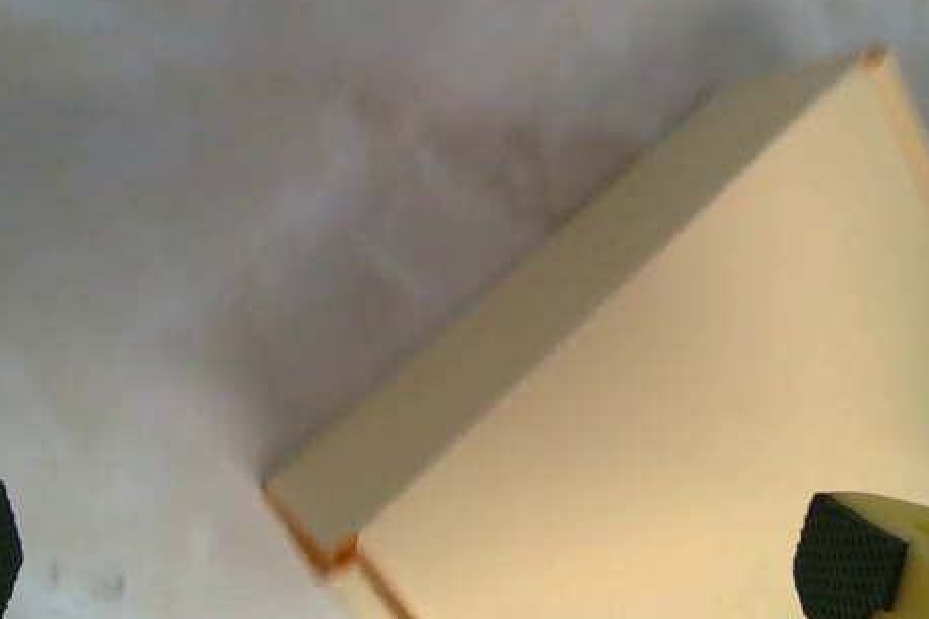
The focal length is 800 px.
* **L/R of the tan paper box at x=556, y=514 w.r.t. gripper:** right
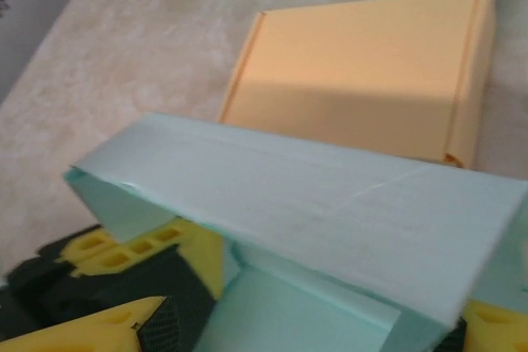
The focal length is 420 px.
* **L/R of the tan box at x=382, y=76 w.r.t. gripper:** right
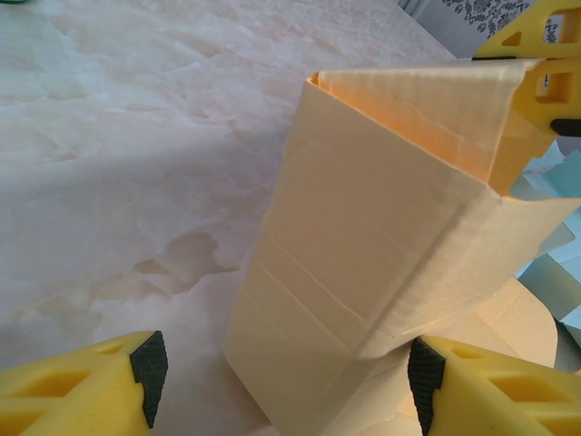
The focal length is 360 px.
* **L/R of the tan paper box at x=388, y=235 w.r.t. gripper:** right
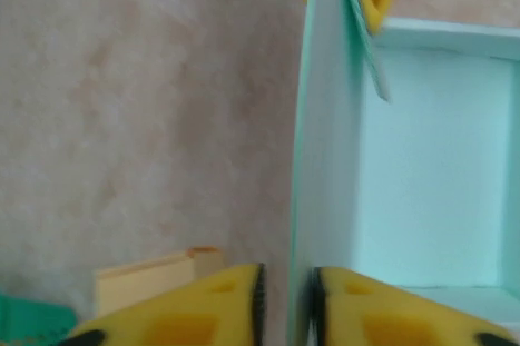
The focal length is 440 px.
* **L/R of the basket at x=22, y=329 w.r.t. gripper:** left
